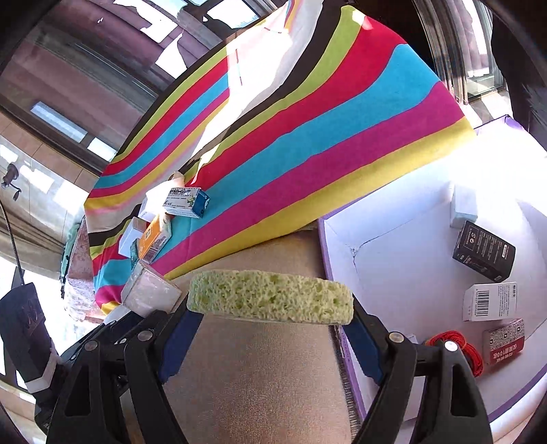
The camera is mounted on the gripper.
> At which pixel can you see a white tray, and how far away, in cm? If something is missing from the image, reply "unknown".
393,253, 24.3 cm
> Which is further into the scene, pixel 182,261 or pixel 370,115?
pixel 182,261
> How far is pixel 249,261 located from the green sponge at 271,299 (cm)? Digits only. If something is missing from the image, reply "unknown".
11.7
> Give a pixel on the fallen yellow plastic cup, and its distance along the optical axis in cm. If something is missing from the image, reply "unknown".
unknown
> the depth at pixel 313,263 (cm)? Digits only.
18.8
